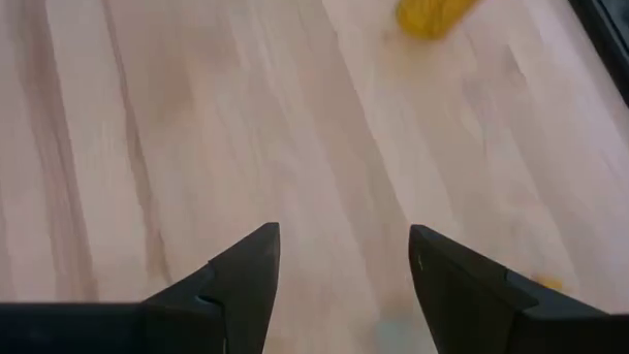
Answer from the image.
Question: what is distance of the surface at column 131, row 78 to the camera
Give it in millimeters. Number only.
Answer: 269

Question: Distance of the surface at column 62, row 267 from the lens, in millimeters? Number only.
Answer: 225

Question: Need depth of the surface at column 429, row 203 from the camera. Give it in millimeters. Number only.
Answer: 288

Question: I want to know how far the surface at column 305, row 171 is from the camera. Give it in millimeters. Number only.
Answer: 275

